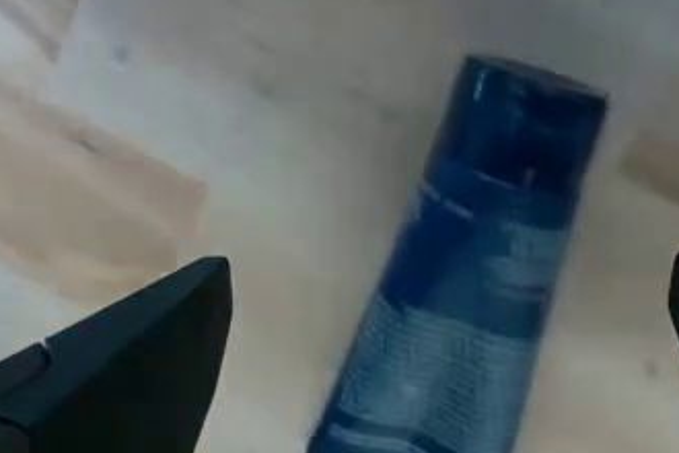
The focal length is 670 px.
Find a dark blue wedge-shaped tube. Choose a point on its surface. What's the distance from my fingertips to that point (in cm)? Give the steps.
Where the fingertips would meet: at (468, 293), depth ≈ 10.9 cm
Dark blue wedge-shaped tube: at (466, 293), depth ≈ 13.0 cm
Ahead = object depth - fingertip depth = 13.0 - 10.9 = 2.1 cm
Right of the fingertips ≈ 0.2 cm
Down from the fingertips ≈ 0.4 cm
Total distance = √(ahead² + right² + down²) = √(2.1² + 0.2² + 0.4²) = 2.1 cm
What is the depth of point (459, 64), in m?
0.15
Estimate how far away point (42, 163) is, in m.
0.17
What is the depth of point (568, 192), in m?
0.13
